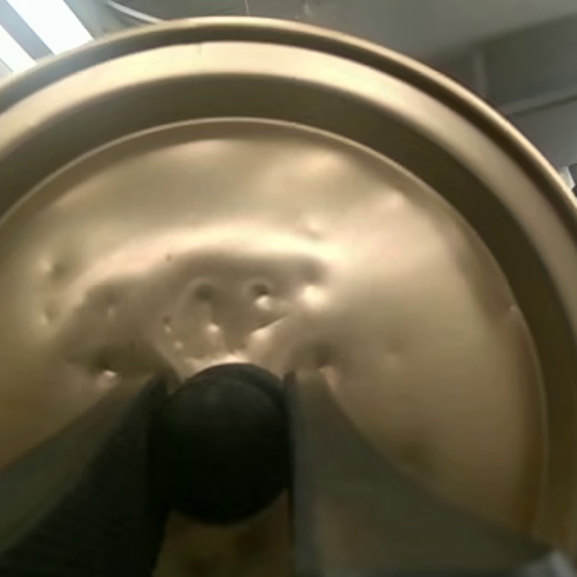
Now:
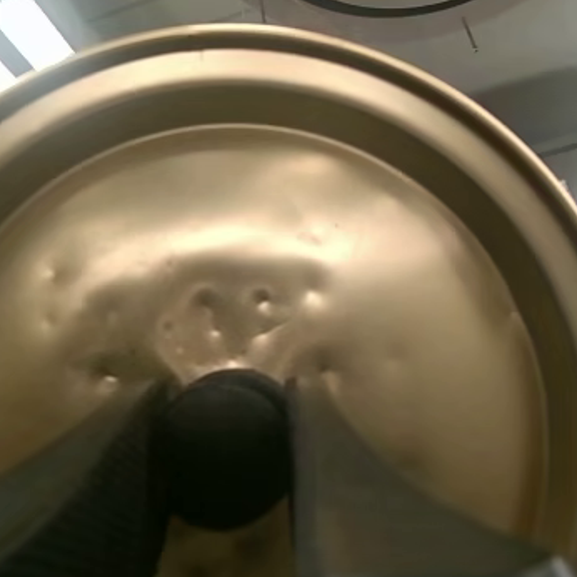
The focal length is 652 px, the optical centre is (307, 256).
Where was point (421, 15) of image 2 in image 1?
out of view
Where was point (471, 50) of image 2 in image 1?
out of view
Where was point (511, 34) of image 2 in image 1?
out of view
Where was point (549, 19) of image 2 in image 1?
out of view
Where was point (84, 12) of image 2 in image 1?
out of view
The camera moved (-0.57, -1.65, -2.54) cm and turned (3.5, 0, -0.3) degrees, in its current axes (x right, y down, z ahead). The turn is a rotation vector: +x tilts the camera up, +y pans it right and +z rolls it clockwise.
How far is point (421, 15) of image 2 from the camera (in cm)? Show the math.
Match in image 1: out of view, so can't triangulate
Estimated depth ≈ 137.0 cm
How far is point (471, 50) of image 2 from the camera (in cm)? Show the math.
Match in image 1: out of view, so can't triangulate
Estimated depth ≈ 170.2 cm
